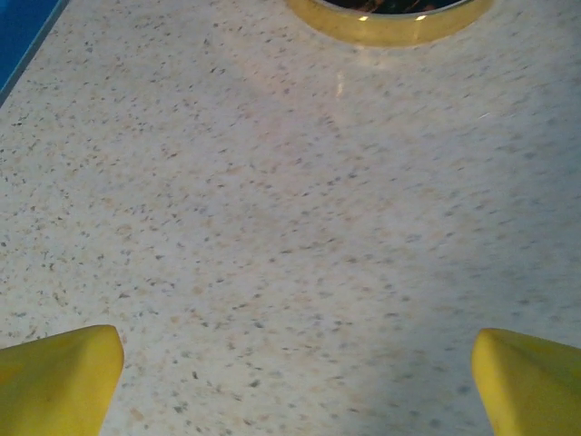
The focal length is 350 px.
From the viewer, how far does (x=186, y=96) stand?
220 mm

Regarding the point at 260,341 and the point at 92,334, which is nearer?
the point at 92,334

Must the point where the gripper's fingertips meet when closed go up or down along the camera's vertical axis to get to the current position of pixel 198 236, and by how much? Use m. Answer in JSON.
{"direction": "up", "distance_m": 0.024}

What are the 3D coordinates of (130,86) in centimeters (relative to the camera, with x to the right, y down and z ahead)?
(-10.3, -8.4, 22.6)

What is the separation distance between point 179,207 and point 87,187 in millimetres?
59

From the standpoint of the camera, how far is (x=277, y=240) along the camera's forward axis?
18.3cm

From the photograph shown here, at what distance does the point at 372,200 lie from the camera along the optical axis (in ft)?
0.607

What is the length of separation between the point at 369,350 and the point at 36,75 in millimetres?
272

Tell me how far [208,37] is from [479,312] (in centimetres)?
23.1

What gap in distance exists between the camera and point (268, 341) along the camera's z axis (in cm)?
16.6

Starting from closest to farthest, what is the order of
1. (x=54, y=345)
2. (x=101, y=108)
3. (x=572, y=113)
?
(x=54, y=345) < (x=572, y=113) < (x=101, y=108)

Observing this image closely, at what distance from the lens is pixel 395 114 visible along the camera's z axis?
0.202 m

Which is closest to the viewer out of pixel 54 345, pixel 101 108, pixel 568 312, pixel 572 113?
pixel 54 345

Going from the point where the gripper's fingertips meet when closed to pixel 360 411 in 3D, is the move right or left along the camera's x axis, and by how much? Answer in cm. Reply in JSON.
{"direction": "right", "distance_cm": 2.9}

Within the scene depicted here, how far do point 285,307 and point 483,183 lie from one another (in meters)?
0.120

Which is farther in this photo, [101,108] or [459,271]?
[101,108]

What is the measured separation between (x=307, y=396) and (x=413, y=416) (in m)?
0.046

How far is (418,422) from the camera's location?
14.8cm

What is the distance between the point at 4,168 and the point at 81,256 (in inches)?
3.29

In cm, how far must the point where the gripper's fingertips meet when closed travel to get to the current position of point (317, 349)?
7.5

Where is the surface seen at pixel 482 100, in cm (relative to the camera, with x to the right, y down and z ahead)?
(10.9, -6.7, 19.9)

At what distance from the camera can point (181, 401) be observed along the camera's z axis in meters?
0.160

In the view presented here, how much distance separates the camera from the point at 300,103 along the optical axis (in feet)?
0.692

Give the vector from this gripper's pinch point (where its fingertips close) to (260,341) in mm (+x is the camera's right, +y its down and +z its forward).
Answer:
(-15, 24, 73)

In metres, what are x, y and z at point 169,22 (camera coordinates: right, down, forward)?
(-0.084, -0.136, 0.244)

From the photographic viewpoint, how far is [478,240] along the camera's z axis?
17.2 cm

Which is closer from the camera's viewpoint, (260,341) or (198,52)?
(260,341)
